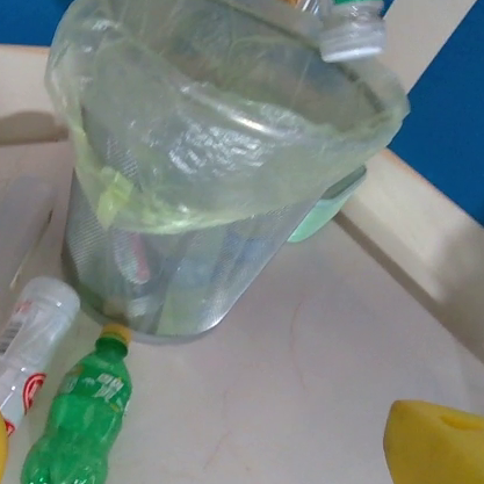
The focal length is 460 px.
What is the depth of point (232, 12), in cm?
47.4
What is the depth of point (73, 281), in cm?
48.2
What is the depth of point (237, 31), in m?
0.480
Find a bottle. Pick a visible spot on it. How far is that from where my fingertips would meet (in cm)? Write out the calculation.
Where the fingertips would meet: pixel (195, 425), depth ~ 9.4 cm
Bottle: pixel (64, 470), depth ~ 32.4 cm
Forward = object depth - fingertip depth = 32.4 - 9.4 = 23.0 cm
Right of the fingertips ~ -8.9 cm
Down from the fingertips ~ 11.8 cm
Total distance = sqrt(forward**2 + right**2 + down**2) = sqrt(23.0**2 + (-8.9)**2 + 11.8**2) = 27.3 cm
